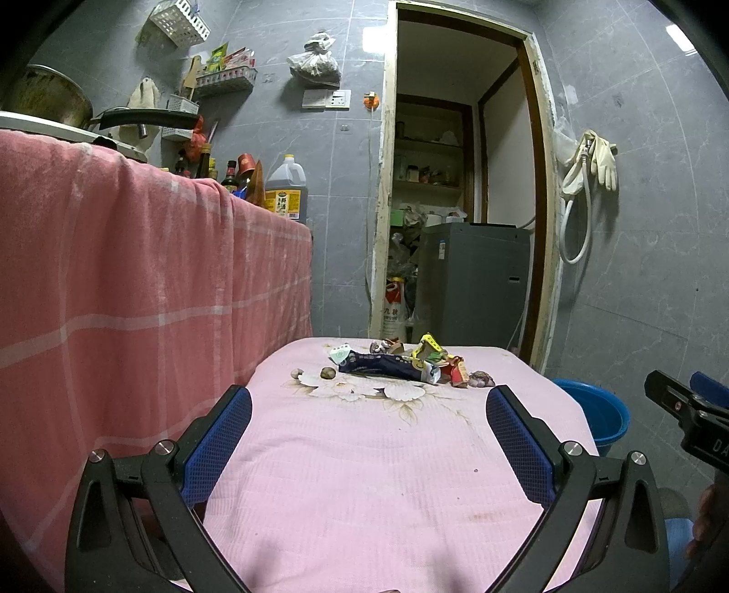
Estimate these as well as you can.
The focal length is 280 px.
### How much extra distance from the camera does the spot at pixel (518, 142) have compared with the spot at pixel (343, 105)?
53.3 cm

### what depth is the spot at pixel (308, 542) at
13.2 cm

### I need to know: is the spot at pixel (341, 275) nearer the camera than the spot at pixel (434, 153) is? Answer yes or no.
Yes

### Which is nearest the camera out of the spot at pixel (301, 177) and the spot at pixel (419, 366)?
The spot at pixel (419, 366)

